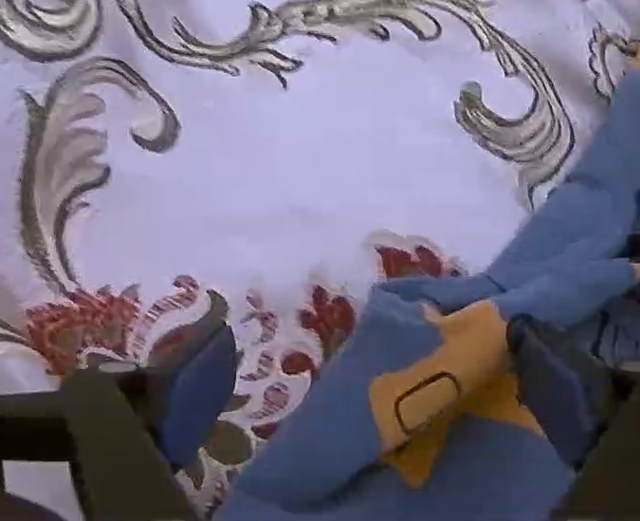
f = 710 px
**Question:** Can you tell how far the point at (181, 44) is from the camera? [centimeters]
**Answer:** 23.0 centimeters

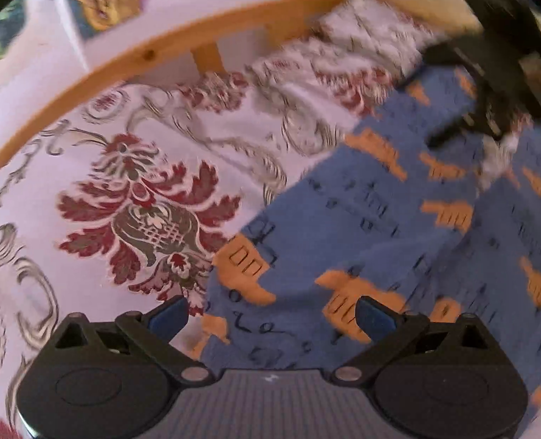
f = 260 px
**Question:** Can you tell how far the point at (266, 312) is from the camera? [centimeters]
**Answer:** 18.8 centimeters

